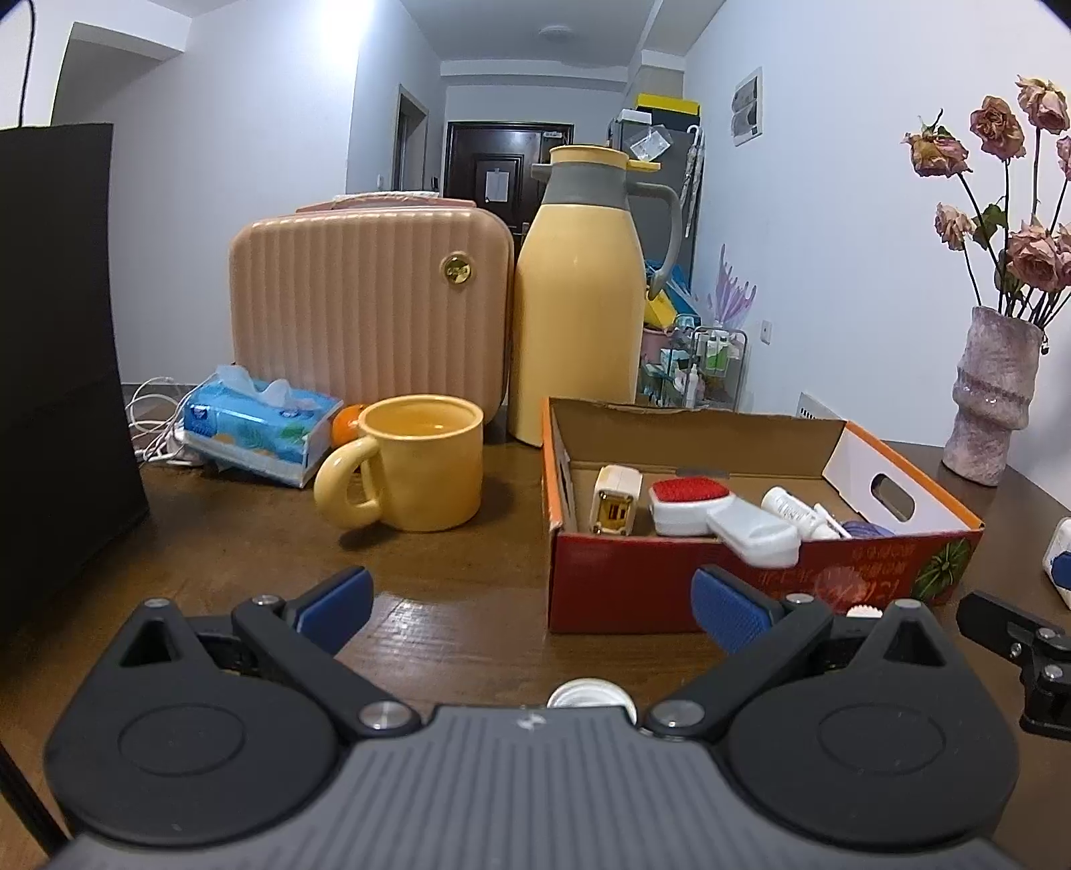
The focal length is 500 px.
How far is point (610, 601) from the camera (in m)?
0.262
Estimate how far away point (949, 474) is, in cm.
52.8
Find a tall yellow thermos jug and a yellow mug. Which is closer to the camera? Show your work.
Tall yellow thermos jug: at (582, 276), depth: about 45.7 cm
Yellow mug: at (418, 451), depth: about 33.6 cm
Comparison: 33.6 < 45.7
Closer to the camera: yellow mug
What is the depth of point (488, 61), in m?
3.529
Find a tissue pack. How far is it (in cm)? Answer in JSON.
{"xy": [232, 427], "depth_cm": 38.0}
